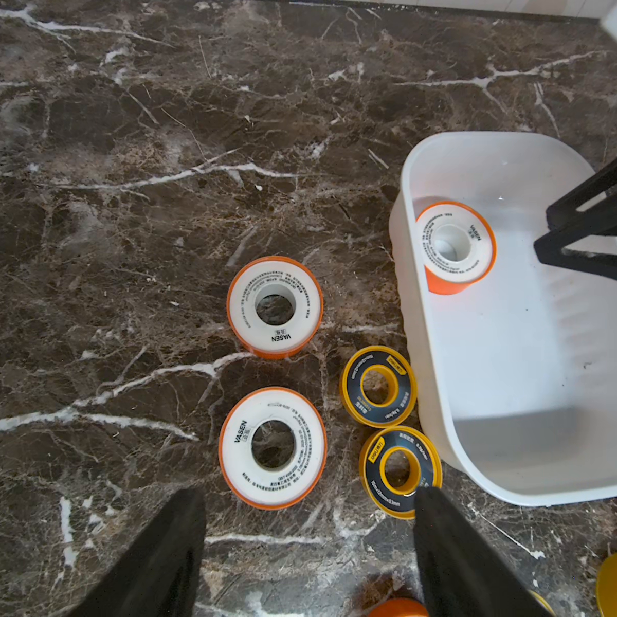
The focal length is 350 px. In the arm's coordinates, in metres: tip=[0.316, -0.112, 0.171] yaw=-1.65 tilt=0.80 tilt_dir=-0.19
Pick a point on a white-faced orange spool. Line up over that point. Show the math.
White-faced orange spool: at (456, 232)
Where the gripper would land: (282, 461)
Error right in the image ~ 0.145 m
Error up in the image ~ 0.168 m
Image right, in the arm's axes = (cos(yaw), sin(yaw)) = (cos(-1.65), sin(-1.65)) = (-0.079, -0.997)
Image up, in the arm's axes = (-sin(yaw), cos(yaw)) = (0.997, -0.079)
Move = error right * image right + error up * image up = 0.145 * (-0.079, -0.997) + 0.168 * (0.997, -0.079) = (0.156, -0.158) m
New position = tip + move = (0.316, -0.112) + (0.156, -0.158) = (0.472, -0.270) m
Distance to move = sqrt(0.156**2 + (-0.158)**2) = 0.222 m
Lined up to begin with (within 0.02 m)? 0.222 >= 0.02, so no
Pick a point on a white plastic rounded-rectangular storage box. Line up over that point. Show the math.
White plastic rounded-rectangular storage box: at (548, 401)
Where the gripper would land: (282, 461)
Error right in the image ~ 0.217 m
Error up in the image ~ 0.039 m
Image right, in the arm's axes = (cos(yaw), sin(yaw)) = (cos(-1.65), sin(-1.65)) = (-0.079, -0.997)
Image up, in the arm's axes = (-sin(yaw), cos(yaw)) = (0.997, -0.079)
Move = error right * image right + error up * image up = 0.217 * (-0.079, -0.997) + 0.039 * (0.997, -0.079) = (0.022, -0.219) m
New position = tip + move = (0.316, -0.112) + (0.022, -0.219) = (0.338, -0.331) m
Distance to move = sqrt(0.022**2 + (-0.219)**2) = 0.220 m
Lined up to begin with (within 0.02 m)? 0.220 >= 0.02, so no
